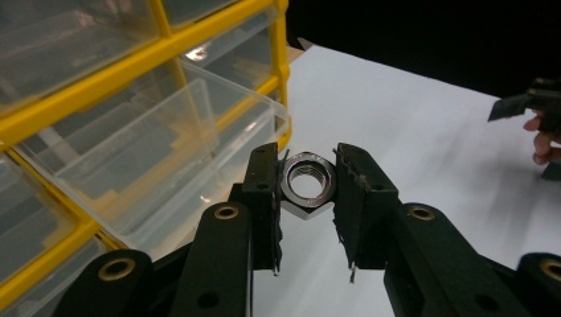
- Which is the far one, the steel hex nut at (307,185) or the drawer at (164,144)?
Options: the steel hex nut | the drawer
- the steel hex nut
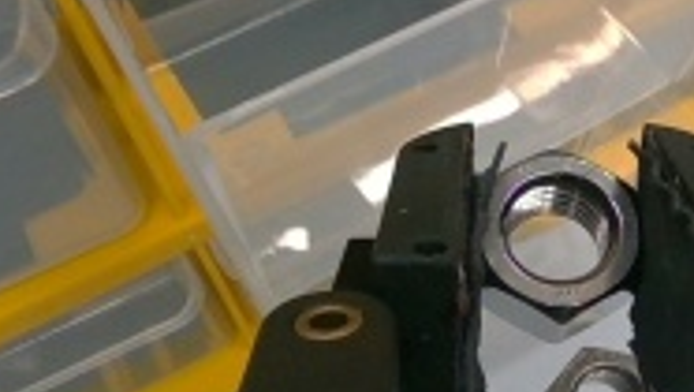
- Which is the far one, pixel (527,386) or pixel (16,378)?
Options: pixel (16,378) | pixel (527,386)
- pixel (527,386)
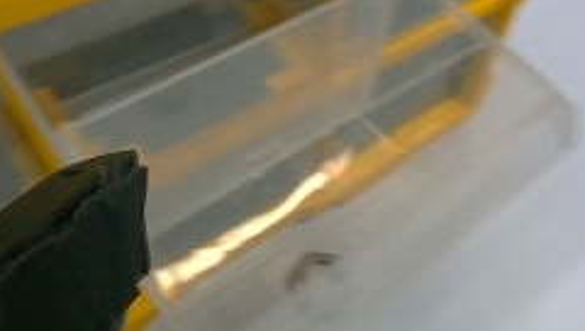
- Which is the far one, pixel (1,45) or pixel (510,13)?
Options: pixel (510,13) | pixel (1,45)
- pixel (510,13)
